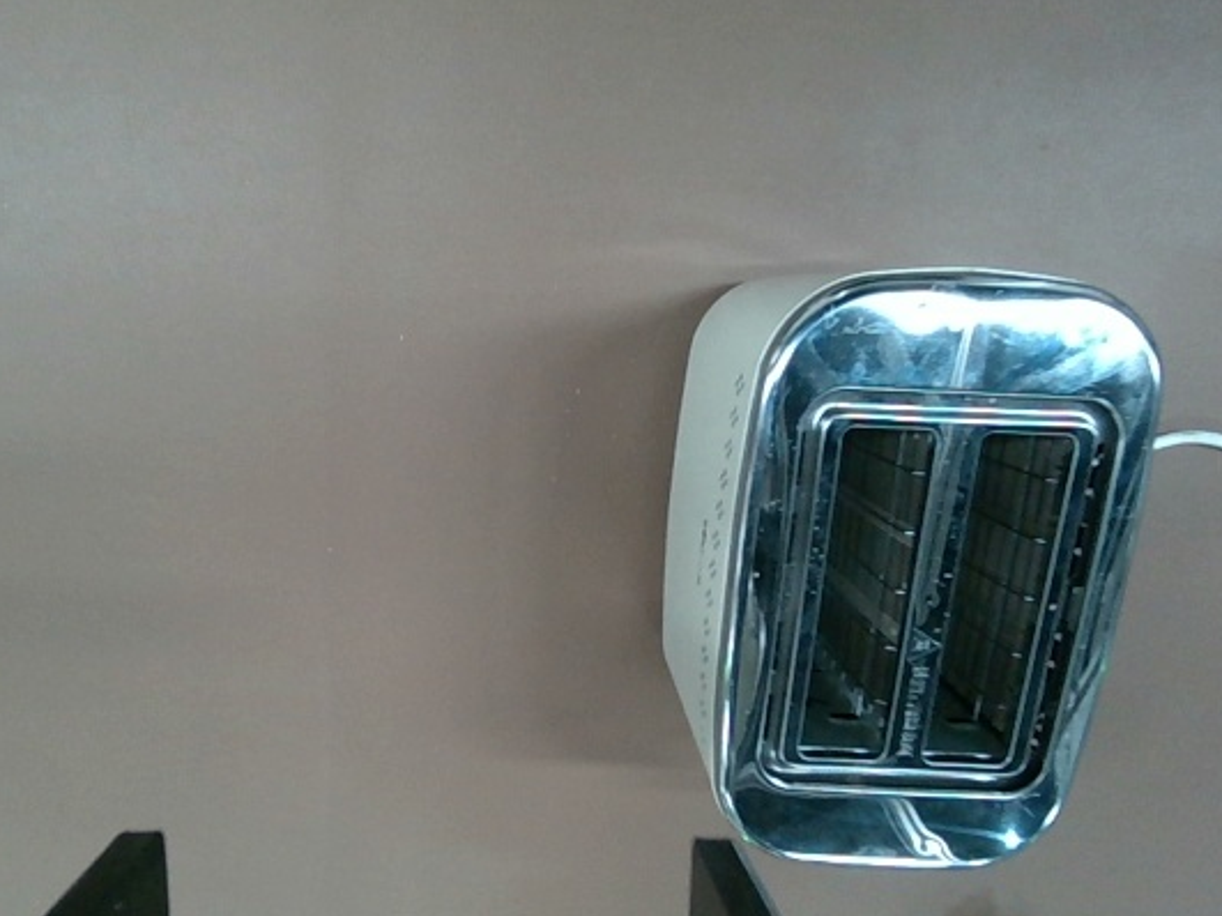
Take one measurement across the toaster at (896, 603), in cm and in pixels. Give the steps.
True span: about 24.5 cm
Edges: (867, 862), (935, 270)
Span in pixels = sqrt((935 - 867)^2 + (862 - 270)^2) = 596 px
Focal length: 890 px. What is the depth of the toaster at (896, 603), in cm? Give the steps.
Depth = focal length * true span / span in pixels = 890 * 24.5 / 596 = 36.6 cm
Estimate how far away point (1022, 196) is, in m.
0.474
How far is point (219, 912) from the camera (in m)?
0.606
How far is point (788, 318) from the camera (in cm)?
33.1
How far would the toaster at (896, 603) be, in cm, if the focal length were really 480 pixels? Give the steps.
Depth = focal length * true span / span in pixels = 480 * 24.5 / 596 = 19.7 cm
